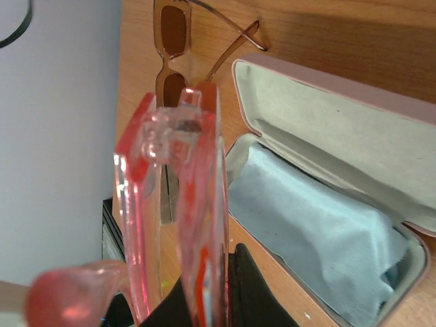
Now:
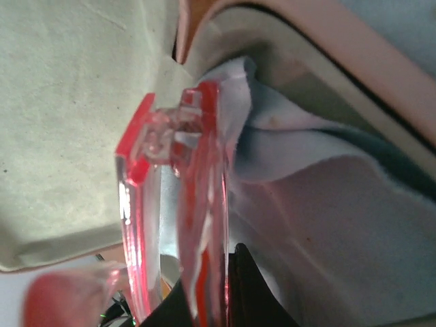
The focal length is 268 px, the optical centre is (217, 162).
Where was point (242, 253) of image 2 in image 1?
on the gripper
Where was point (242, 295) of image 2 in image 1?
on the gripper
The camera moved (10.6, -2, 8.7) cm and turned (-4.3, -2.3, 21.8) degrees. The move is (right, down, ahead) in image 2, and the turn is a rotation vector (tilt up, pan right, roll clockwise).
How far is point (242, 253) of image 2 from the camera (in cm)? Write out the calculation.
In image 1: it moves with the camera, so can't triangulate
Depth by eye ≈ 8.1 cm
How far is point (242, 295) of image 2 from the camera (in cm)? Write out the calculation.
In image 1: it moves with the camera, so can't triangulate
Depth by eye ≈ 6.0 cm
